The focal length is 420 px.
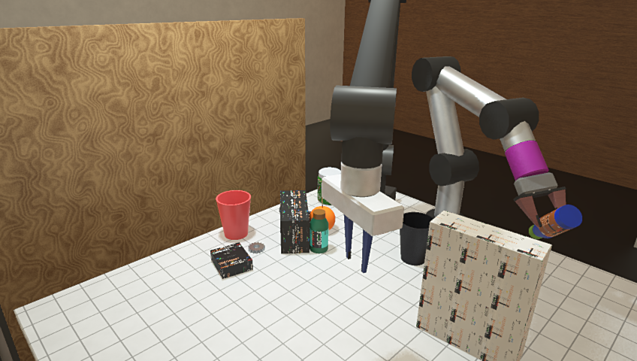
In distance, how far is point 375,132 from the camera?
569 mm

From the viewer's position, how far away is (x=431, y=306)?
751 millimetres

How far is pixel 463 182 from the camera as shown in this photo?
41.46 inches

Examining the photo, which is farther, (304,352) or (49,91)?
(49,91)

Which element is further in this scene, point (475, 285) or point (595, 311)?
point (595, 311)

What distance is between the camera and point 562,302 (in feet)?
2.81

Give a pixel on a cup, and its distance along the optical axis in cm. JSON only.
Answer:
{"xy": [414, 238], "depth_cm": 93.3}

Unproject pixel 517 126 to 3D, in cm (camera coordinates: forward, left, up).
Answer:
(87.7, -41.4, 11.1)

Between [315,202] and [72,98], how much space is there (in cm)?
68.4

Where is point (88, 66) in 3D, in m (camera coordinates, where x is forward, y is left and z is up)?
(1.015, 0.552, 0.273)

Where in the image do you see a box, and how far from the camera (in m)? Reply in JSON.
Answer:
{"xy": [294, 222], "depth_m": 0.977}

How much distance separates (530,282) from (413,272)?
1.131 feet

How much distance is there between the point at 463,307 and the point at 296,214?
43.6 cm

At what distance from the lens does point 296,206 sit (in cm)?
104.0

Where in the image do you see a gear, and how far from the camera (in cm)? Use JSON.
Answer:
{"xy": [258, 250], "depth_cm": 100.8}

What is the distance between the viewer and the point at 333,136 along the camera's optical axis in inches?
23.27

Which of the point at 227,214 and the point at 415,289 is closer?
the point at 415,289

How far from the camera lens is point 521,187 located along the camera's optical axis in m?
0.85

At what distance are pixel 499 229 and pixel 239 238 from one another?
2.058ft

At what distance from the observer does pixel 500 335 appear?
2.229 ft

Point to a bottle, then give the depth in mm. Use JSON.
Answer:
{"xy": [556, 222], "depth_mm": 786}
